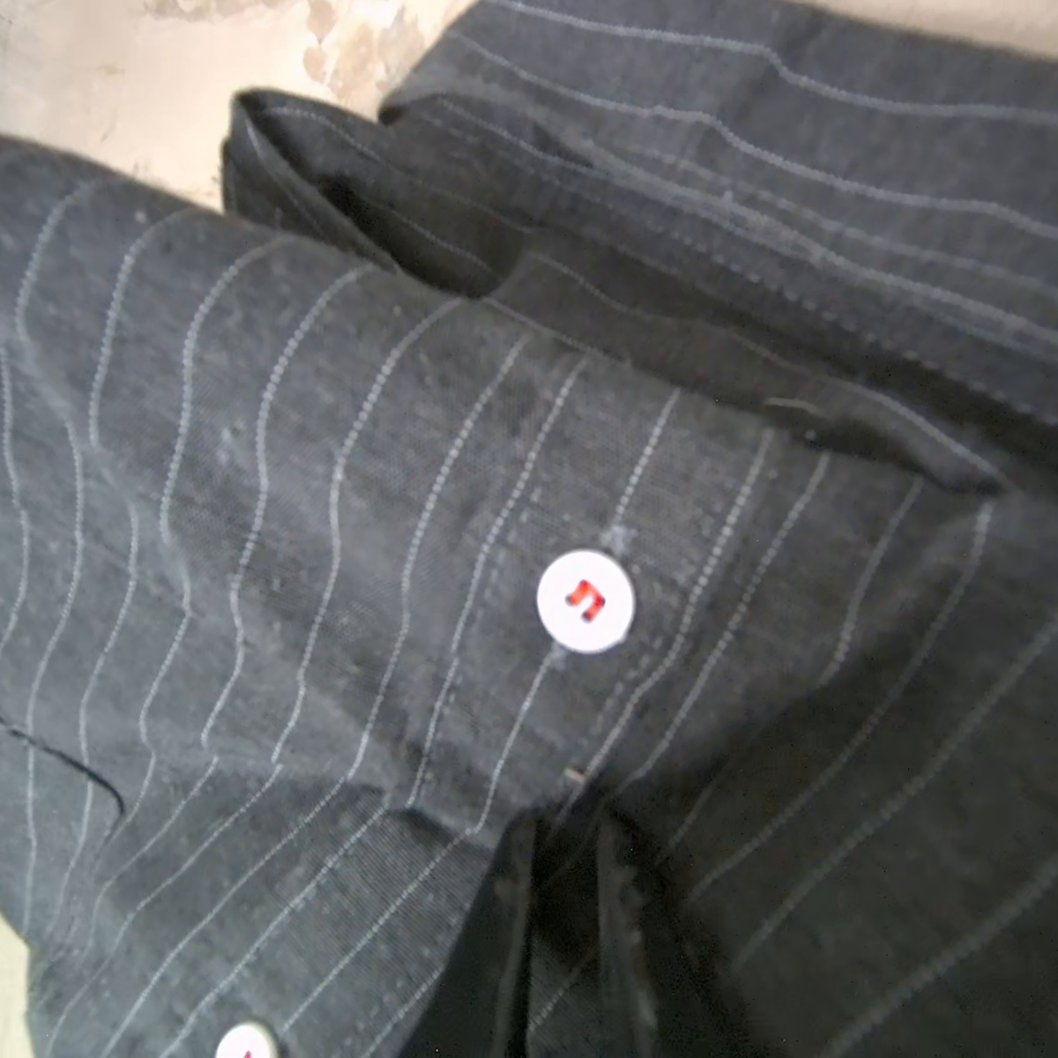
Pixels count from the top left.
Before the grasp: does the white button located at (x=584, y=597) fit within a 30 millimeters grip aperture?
yes
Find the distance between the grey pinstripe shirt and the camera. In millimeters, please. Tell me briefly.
Roughly 93 millimeters.
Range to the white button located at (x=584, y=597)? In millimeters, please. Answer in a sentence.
Its depth is about 94 millimeters.
